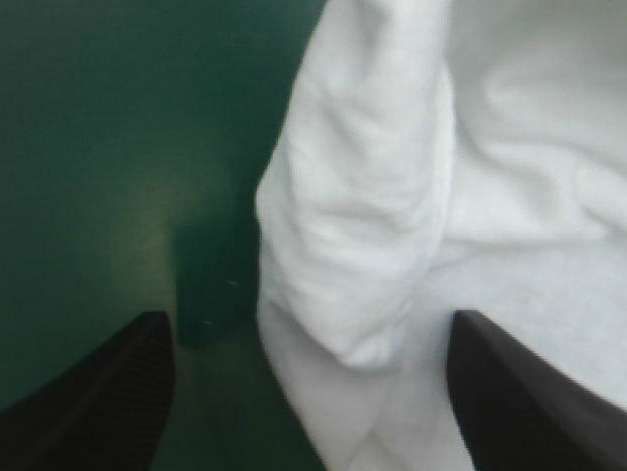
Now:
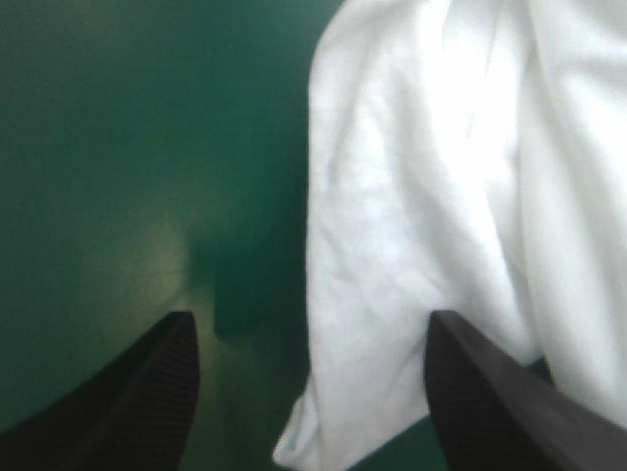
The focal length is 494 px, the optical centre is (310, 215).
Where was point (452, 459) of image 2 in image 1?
on the gripper
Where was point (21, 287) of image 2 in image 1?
out of view
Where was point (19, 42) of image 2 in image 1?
out of view
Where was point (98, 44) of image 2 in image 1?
out of view
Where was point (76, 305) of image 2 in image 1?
out of view
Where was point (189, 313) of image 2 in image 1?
on the gripper
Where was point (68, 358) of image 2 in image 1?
out of view
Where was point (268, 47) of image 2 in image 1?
out of view
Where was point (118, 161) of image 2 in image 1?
out of view
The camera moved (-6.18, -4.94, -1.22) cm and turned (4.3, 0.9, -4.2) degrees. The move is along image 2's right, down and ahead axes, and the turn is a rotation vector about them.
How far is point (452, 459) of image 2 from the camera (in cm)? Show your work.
In image 1: it moves with the camera, so can't triangulate
Depth by eye: about 10.2 cm
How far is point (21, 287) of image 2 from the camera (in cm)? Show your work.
In image 1: out of view, so can't triangulate
Depth by eye: about 14.1 cm
